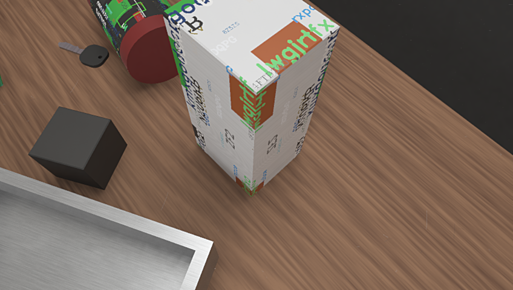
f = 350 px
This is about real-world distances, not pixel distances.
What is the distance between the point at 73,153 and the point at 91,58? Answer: 0.134 m.
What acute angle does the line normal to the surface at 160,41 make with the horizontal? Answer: 0°.
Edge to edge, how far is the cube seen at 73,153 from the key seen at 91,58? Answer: 0.074 m.
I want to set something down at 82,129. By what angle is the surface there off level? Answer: 0°.
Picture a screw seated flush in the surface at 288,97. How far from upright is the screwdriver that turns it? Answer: 90°.
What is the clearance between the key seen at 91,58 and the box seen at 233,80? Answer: 0.134 m.
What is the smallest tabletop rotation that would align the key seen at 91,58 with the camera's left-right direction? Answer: 22°.
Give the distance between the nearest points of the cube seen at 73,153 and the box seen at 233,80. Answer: 0.061 m.
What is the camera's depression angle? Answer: 63°.
